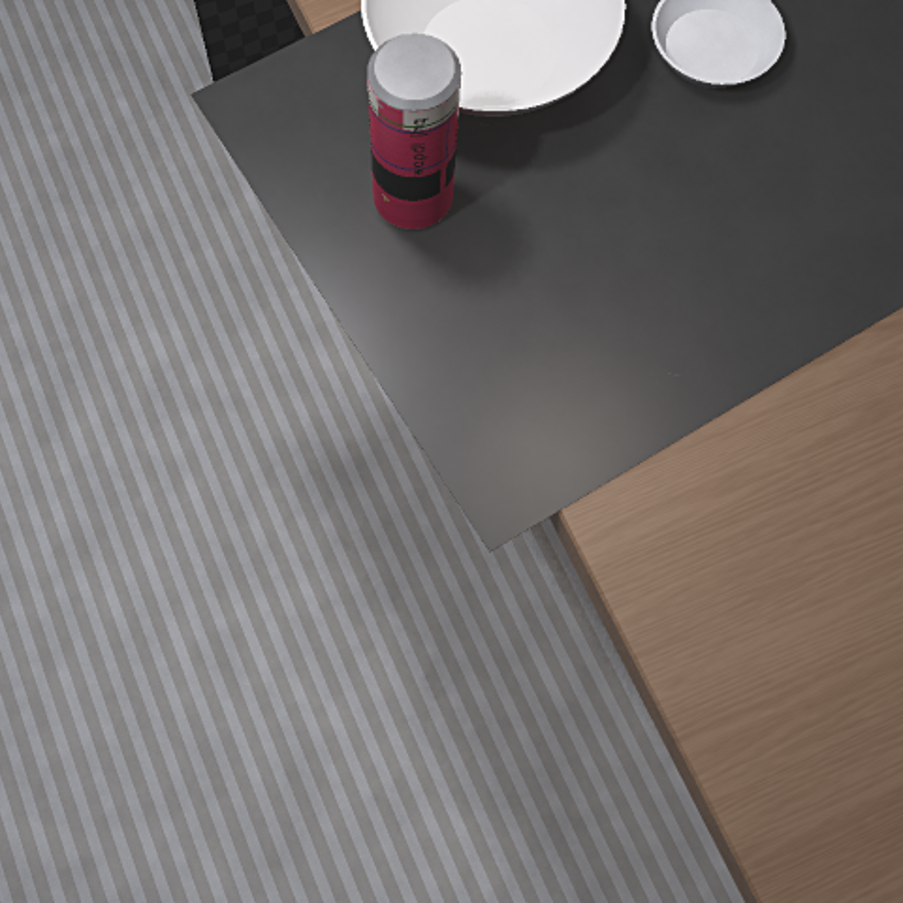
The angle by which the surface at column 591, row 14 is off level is 52°.
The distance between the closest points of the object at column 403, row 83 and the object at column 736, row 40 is 6.7 inches.
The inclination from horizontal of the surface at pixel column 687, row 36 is 0°.
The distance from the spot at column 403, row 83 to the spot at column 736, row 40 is 11.8 inches.
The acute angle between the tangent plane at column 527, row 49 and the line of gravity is 90°.
